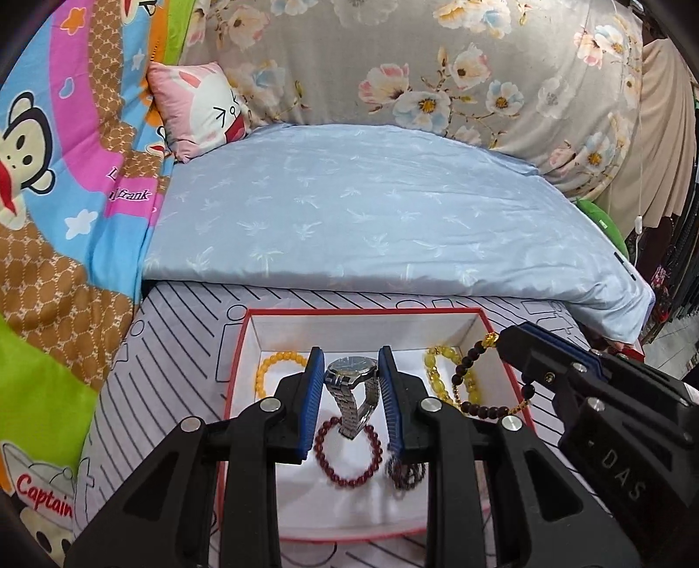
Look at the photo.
Of point [413, 364] and point [474, 91], the camera is farther from point [474, 91].
Point [428, 67] has a depth from the camera of 27.1 inches.
Between point [333, 372] and point [523, 100], the one closer to the camera is point [333, 372].
The distance of point [396, 223] from point [354, 465] is about 13.6 inches.
The distance from the camera to point [396, 223] comes out to 16.4 inches.
Going straight from point [333, 372] to point [413, 364] covers 6.7 inches.
Point [354, 465] sits 7.4 inches from the camera.
